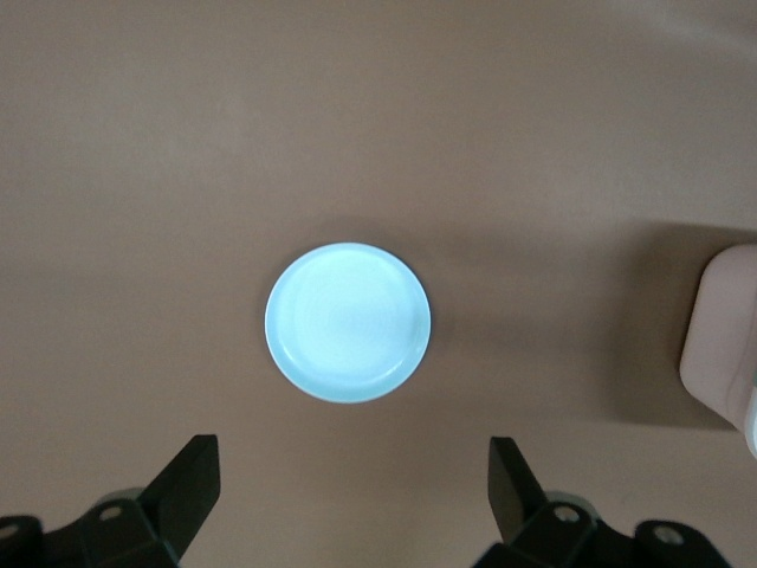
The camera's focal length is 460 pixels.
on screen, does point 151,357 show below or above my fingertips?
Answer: Above.
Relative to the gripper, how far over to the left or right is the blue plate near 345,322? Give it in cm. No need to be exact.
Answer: 3 cm to the left.
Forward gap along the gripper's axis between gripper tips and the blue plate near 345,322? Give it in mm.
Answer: 365 mm.
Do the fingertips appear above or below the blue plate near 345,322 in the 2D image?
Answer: Below.
